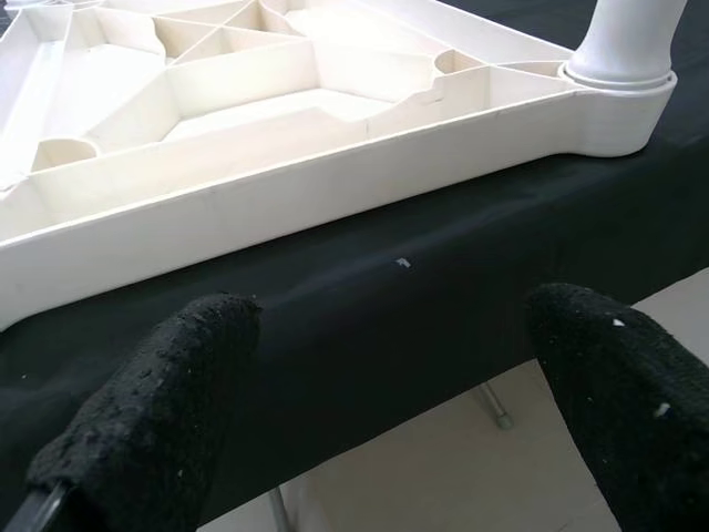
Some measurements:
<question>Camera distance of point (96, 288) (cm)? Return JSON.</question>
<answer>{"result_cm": 17.1}</answer>
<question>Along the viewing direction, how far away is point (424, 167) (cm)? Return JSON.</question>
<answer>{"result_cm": 19.7}</answer>
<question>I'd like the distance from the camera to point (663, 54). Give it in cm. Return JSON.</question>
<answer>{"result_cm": 19.7}</answer>
